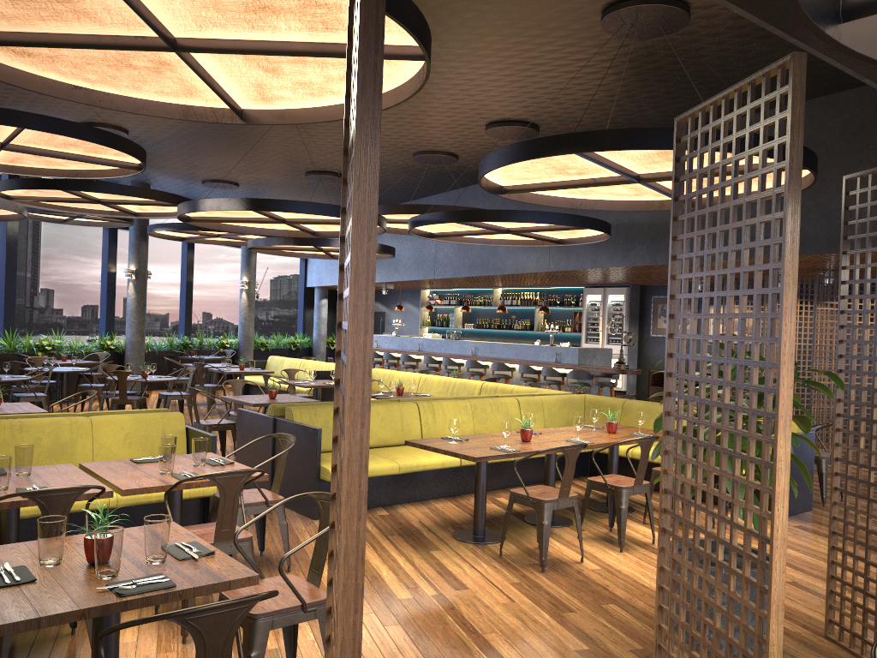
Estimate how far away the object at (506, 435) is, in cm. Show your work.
Edge pixels: (505, 421), (507, 446)
True size ≈ 20.6 cm
Apparent size = √((507 - 505)² + (446 - 421)²) = 25 px
Focal length ≈ 760 px
Distance from the camera = focal length × true size / apparent size = 760 × 20.6 / 25 = 626.2 cm
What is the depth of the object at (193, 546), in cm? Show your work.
Edge pixels: (169, 554), (214, 550)
True size ≈ 18.6 cm
Apparent size = √((214 - 169)² + (554 - 550)²) = 45 px
Distance from the camera = focal length × true size / apparent size = 760 × 18.6 / 45 = 314.1 cm
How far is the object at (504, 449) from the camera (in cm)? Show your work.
Edge pixels: (491, 447), (519, 451)
True size ≈ 23.2 cm
Apparent size = √((519 - 491)² + (451 - 447)²) = 28 px
Distance from the camera = focal length × true size / apparent size = 760 × 23.2 / 28 = 629.7 cm
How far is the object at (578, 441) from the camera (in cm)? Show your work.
Edge pixels: (566, 440), (594, 443)
True size ≈ 24.3 cm
Apparent size = √((594 - 566)² + (443 - 440)²) = 28 px
Distance from the camera = focal length × true size / apparent size = 760 × 24.3 / 28 = 659.6 cm
